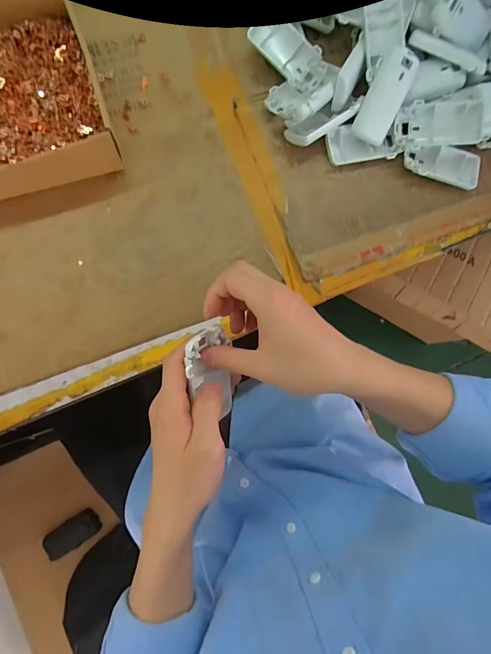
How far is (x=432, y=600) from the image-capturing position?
251 mm

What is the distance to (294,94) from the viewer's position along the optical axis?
1.416 ft

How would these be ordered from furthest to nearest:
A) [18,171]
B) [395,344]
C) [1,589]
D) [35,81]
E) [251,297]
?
1. [395,344]
2. [1,589]
3. [35,81]
4. [18,171]
5. [251,297]

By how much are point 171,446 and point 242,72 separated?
0.425m

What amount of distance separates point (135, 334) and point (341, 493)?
0.968 ft

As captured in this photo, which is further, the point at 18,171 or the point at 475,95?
the point at 475,95

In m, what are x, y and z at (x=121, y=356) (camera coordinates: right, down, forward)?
(-0.137, 0.033, 0.408)

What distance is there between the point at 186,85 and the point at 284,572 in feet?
1.774

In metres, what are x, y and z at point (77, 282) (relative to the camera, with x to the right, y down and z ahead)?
(-0.186, -0.049, 0.410)

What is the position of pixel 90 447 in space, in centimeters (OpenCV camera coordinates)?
(-23.3, 18.2, 56.0)

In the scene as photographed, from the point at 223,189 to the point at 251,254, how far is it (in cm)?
8.2

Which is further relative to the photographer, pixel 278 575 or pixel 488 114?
pixel 488 114

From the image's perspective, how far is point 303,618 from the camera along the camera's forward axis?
0.301m

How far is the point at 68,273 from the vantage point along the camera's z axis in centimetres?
40.9

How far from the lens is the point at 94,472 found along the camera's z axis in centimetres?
55.1

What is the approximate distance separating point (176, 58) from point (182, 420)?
0.418m

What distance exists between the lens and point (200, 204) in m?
0.426

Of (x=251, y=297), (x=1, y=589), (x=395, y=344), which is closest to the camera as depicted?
(x=251, y=297)

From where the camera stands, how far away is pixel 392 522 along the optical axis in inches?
13.56

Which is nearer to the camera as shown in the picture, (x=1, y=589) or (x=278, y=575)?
(x=278, y=575)

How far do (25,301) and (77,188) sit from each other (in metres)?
0.138

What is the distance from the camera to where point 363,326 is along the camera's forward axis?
1.209 meters

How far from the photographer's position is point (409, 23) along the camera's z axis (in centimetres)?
41.4
